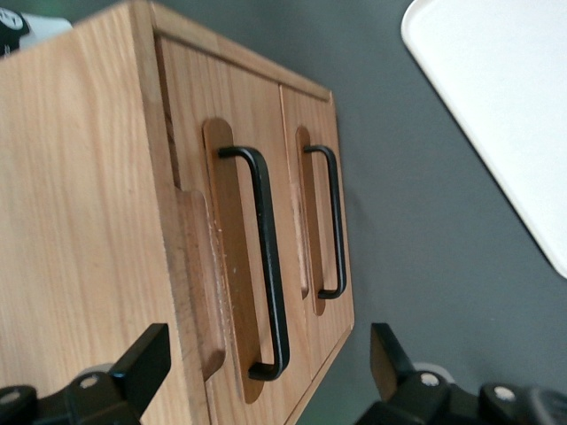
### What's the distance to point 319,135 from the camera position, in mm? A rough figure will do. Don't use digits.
Four hundred sixteen millimetres.

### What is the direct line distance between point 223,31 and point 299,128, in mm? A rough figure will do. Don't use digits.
Two hundred ninety-eight millimetres.

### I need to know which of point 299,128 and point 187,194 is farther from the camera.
Point 299,128.

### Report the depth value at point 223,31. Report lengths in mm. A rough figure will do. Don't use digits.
Five hundred forty-five millimetres.

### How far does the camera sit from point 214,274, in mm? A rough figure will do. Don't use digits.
Two hundred twenty-four millimetres.

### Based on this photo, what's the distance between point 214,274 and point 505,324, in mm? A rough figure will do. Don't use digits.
Three hundred ninety-six millimetres.

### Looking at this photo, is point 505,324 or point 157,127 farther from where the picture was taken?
Point 505,324.

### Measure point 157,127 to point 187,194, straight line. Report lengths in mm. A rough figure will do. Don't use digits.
Forty-two millimetres.

